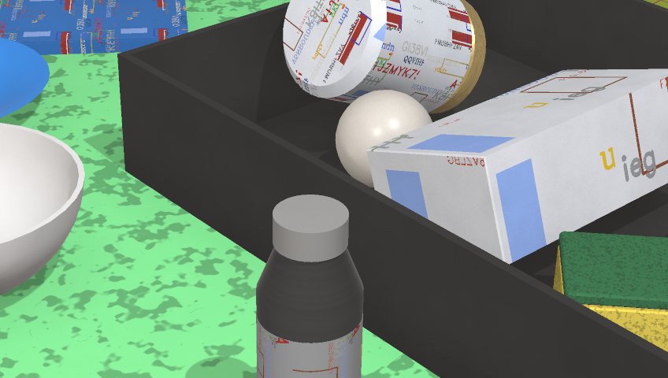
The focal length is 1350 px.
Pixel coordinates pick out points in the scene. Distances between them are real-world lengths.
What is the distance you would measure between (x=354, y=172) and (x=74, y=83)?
24.2 cm

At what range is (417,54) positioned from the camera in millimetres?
770

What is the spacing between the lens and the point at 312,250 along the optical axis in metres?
0.518

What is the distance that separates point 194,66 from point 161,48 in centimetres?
2.9

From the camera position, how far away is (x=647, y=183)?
0.714 meters

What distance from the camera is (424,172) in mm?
673

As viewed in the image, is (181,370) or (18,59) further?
(18,59)

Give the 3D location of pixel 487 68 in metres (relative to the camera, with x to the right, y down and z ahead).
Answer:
(0.105, -0.082, 0.923)

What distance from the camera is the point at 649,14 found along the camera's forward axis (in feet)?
2.746

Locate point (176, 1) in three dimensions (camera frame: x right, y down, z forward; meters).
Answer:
(-0.118, -0.139, 1.003)

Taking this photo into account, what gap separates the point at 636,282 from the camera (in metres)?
0.626

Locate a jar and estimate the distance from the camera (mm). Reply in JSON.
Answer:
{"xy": [385, 49], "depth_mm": 751}

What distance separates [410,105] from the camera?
0.749 meters

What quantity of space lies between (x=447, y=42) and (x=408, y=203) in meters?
0.136

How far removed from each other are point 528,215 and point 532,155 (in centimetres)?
2.9

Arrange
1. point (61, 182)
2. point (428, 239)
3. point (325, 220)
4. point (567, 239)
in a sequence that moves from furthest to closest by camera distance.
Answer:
1. point (61, 182)
2. point (567, 239)
3. point (428, 239)
4. point (325, 220)

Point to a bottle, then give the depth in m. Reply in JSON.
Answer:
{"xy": [309, 294], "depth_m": 0.524}

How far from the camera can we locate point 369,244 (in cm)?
63.4

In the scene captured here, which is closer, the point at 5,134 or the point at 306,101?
the point at 5,134
